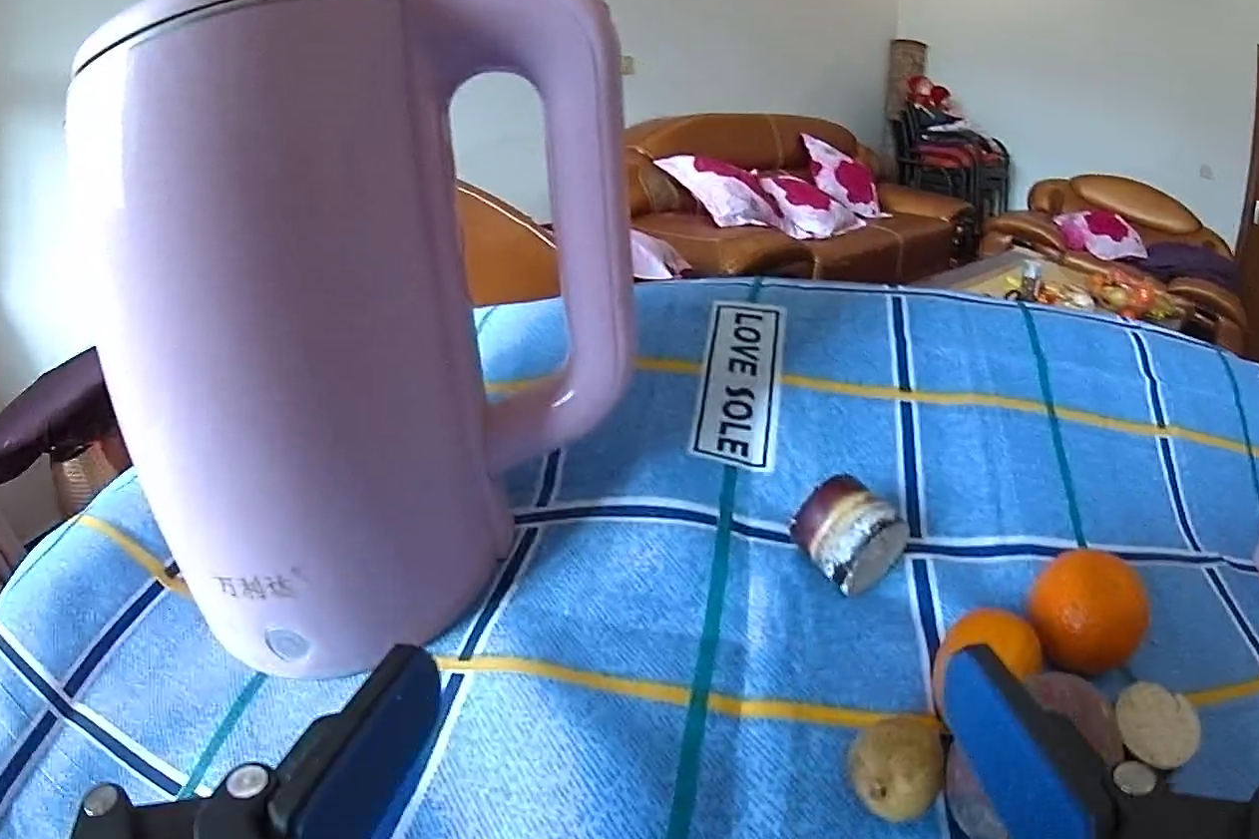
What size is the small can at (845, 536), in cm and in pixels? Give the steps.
True span ≈ 3.3 cm
Opposite edges: (817, 565), (883, 498)
Apparent span = √((883 − 817)² + (565 − 498)²) = 94 px
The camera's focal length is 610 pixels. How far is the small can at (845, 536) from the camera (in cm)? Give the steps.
Depth = focal length × true span ÷ apparent span = 610 × 3.3 ÷ 94 = 21.4 cm
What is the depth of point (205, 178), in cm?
9.4
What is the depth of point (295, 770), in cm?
6.6
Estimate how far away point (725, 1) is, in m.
2.311
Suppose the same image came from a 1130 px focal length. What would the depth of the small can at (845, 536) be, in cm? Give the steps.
Depth = focal length × true span ÷ apparent span = 1130 × 3.3 ÷ 94 = 39.7 cm
